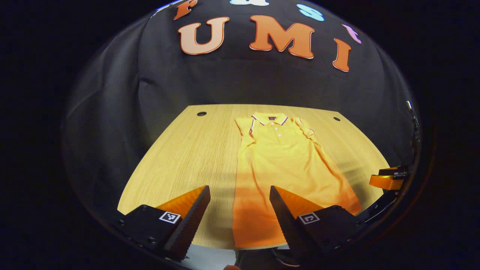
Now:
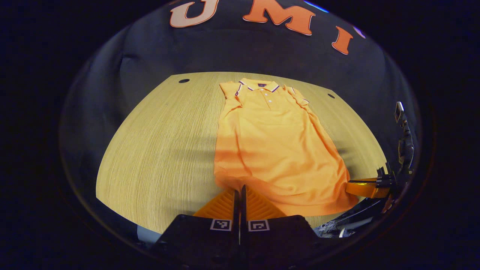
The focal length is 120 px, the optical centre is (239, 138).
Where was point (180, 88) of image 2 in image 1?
[199, 121]
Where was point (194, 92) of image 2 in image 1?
[213, 128]
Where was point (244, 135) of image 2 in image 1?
[258, 169]
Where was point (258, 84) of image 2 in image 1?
[269, 118]
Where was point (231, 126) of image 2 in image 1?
[248, 161]
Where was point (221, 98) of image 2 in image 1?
[237, 133]
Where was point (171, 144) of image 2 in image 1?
[198, 175]
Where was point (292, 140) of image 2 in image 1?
[298, 169]
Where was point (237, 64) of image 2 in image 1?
[249, 97]
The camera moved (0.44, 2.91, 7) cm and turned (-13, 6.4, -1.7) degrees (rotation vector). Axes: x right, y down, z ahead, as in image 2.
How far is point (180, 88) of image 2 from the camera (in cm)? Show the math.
In image 1: (199, 121)
Lens distortion: too large to triangulate
Depth ≈ 43.8 cm
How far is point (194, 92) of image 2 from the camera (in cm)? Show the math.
In image 1: (213, 128)
Lens distortion: too large to triangulate
Depth ≈ 40.5 cm
